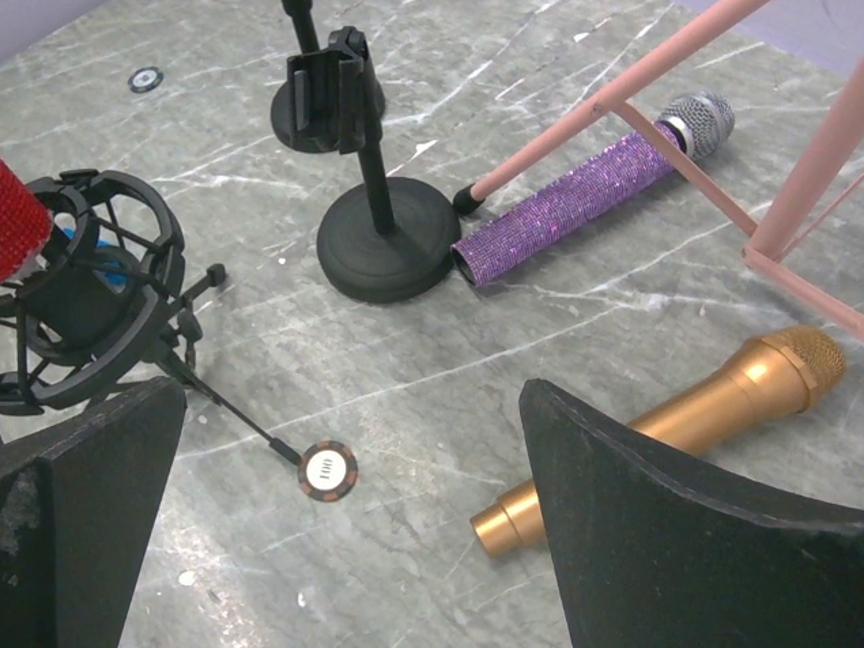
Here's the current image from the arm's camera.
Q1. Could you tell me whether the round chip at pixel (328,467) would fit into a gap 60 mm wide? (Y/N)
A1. Y

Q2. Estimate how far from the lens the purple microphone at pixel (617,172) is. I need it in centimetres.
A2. 42.9 cm

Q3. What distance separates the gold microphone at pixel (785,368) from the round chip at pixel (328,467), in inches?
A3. 10.9 in

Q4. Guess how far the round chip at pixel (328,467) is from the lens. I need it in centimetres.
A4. 39.0 cm

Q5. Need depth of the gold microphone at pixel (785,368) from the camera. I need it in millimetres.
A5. 329 mm

